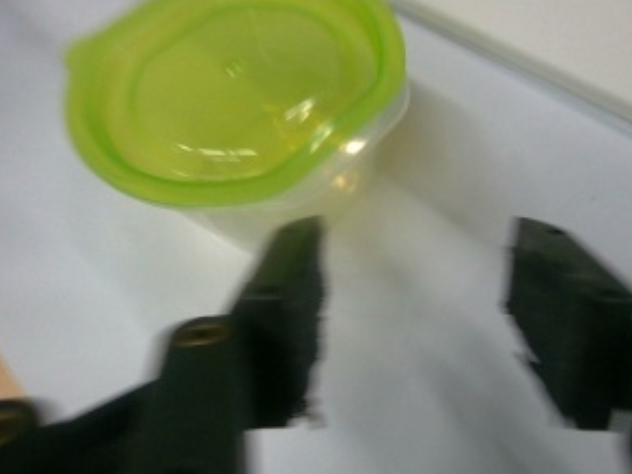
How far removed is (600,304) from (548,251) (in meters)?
0.015

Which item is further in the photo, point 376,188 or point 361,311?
point 376,188

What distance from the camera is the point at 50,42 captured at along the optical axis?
0.280 metres

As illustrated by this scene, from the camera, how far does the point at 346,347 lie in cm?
16.1

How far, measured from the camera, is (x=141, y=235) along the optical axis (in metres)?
0.202

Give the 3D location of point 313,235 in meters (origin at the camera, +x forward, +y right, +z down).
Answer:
(0.100, 0.000, 0.000)

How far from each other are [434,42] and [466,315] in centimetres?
13.9

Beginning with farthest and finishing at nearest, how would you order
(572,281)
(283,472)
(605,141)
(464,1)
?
(464,1) → (605,141) → (283,472) → (572,281)

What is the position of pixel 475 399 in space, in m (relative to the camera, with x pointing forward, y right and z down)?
(0.143, 0.051, 0.052)

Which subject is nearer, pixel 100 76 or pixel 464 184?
pixel 100 76

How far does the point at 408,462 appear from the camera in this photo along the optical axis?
140mm

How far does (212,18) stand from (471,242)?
0.405 feet

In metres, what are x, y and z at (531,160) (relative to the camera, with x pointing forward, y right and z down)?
(0.180, 0.087, -0.031)

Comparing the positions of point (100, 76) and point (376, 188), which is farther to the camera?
point (376, 188)

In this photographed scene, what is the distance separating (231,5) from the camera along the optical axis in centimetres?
17.0

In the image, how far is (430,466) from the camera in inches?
5.42

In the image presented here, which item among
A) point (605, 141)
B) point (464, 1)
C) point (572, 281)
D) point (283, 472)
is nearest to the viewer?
point (572, 281)

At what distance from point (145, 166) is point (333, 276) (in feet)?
0.241

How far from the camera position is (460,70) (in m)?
0.210

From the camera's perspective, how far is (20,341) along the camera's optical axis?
0.190 m

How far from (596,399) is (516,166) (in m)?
0.128

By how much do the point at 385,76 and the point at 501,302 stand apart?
85 millimetres

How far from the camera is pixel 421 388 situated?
14.9cm
